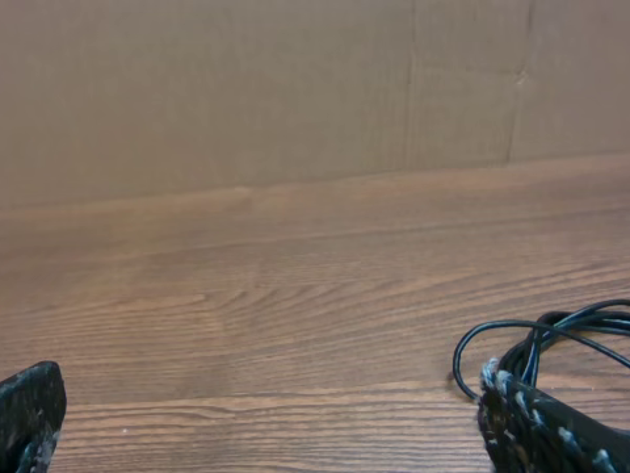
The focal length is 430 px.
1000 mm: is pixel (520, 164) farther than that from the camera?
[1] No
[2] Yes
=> 1
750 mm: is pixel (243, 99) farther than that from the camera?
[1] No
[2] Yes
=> 1
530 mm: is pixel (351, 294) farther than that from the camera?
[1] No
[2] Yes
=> 1
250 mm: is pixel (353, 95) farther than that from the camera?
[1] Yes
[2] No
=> 1
